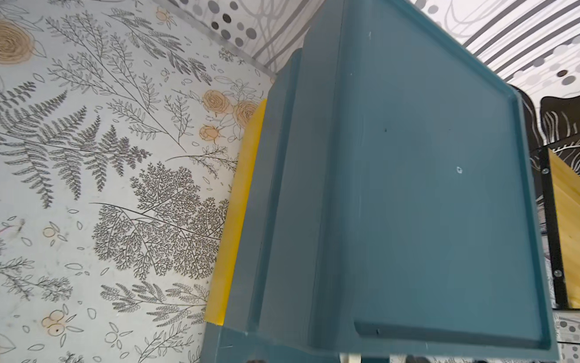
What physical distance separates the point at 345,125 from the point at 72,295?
0.259 metres

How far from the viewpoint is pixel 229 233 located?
0.944 feet

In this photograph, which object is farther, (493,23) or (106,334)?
(493,23)

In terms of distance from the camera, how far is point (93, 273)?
0.275 metres

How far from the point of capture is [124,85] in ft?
1.082

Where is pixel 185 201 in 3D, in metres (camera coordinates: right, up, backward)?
(-0.103, -0.020, -0.322)

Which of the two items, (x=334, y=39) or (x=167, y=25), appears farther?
(x=167, y=25)

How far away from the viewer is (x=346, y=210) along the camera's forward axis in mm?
134

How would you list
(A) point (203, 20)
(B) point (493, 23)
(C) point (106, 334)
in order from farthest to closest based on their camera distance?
(A) point (203, 20) → (B) point (493, 23) → (C) point (106, 334)

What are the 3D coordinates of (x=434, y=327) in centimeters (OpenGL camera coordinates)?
(7.2, -6.8, -13.6)

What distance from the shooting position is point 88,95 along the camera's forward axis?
0.313 m

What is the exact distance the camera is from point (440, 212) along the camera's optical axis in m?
0.162

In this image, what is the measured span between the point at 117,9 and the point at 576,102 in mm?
559

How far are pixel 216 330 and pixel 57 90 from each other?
0.804 feet

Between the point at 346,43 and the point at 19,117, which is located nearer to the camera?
the point at 346,43

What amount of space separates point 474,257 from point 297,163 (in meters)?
0.119

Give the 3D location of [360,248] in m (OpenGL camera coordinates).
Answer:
(0.032, -0.029, -0.130)

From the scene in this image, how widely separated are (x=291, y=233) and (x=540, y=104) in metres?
0.420

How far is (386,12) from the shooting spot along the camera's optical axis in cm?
18.8

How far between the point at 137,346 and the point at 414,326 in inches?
9.64

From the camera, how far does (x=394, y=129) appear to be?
0.538 ft

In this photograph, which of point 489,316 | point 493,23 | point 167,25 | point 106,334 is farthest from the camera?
point 167,25

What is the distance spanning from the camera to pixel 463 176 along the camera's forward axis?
0.181 meters
